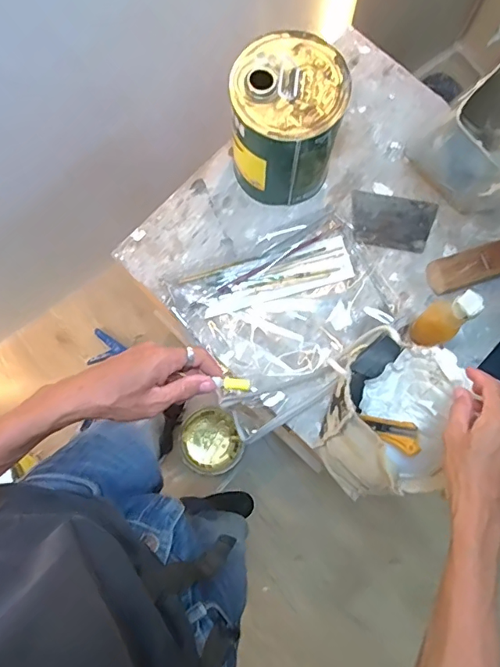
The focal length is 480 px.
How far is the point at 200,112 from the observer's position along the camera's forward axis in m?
1.129

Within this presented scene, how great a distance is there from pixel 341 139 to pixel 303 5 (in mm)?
415

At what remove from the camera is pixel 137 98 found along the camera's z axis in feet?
3.268

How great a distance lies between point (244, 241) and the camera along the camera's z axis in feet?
2.678

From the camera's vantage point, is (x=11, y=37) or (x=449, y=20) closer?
(x=11, y=37)

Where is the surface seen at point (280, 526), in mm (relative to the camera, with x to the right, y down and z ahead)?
(86, 537, 1332)

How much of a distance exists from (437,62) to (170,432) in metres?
1.483

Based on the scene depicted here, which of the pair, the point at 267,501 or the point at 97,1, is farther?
the point at 267,501

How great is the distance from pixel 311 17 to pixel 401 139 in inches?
17.72

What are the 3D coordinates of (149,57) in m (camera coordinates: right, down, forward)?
(-0.197, -0.543, 0.942)

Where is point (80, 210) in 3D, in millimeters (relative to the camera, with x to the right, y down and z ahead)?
(-401, -291, 1136)

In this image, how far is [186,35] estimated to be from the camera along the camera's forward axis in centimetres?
95.0

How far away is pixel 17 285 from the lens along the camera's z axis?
1.239 meters

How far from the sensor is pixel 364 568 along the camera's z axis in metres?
1.256

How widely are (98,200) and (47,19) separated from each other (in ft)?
1.467

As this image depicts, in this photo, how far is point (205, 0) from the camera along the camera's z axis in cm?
92.2

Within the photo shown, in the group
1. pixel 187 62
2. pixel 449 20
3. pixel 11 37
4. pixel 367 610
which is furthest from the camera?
pixel 449 20

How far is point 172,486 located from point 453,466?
100.5 centimetres

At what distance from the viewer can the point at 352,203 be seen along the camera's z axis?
82.0 centimetres

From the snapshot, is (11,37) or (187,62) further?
(187,62)

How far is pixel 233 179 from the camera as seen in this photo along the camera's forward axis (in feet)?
2.768

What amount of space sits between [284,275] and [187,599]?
1.663ft

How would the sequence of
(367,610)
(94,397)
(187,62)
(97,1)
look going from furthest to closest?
(367,610)
(187,62)
(97,1)
(94,397)
